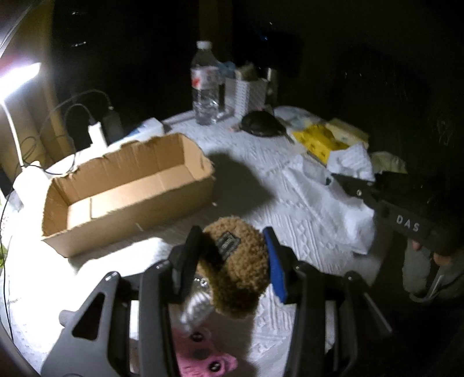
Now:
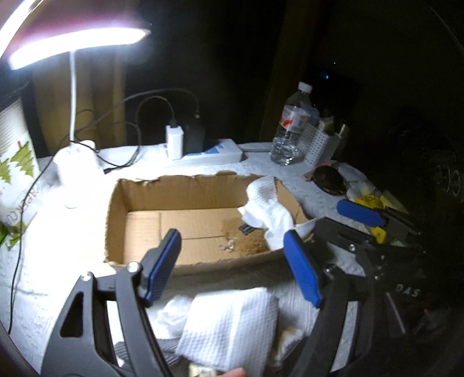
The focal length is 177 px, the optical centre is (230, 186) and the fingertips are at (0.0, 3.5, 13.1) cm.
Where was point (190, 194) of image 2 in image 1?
[107, 172]
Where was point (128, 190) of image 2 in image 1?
[62, 185]
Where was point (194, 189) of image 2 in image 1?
[108, 167]
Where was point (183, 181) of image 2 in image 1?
[96, 162]
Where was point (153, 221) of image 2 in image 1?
[85, 206]
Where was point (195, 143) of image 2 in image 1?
[115, 131]
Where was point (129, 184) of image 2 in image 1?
[60, 181]
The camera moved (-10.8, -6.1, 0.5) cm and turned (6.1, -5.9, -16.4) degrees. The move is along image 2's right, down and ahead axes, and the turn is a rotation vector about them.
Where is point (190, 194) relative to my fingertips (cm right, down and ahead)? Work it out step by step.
Same point in image 1: (107, 172)
Lens distortion: too large to triangulate
Depth ≈ 25.9 cm
Right of the camera = (x - centre x) * depth / focal length = (190 - 230) * 25.9 / 177 = -5.9 cm
Down from the camera = (y - centre y) * depth / focal length = (194 - 186) * 25.9 / 177 = 1.2 cm
Offset = (right, down, depth) - fingertips = (-5.9, 1.2, 25.9) - (0.0, 3.5, 13.1) = (-5.9, -2.3, 12.8) cm
Between the fingers? no
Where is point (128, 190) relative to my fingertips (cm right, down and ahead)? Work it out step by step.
Same point in image 1: (62, 185)
Lens distortion: too large to triangulate
Depth ≈ 22.0 cm
Right of the camera ≈ -14.3 cm
Down from the camera ≈ 0.5 cm
Offset = (right, down, depth) - fingertips = (-14.3, 0.5, 22.0) - (0.0, 3.5, 13.1) = (-14.3, -3.0, 8.9) cm
Between the fingers? no
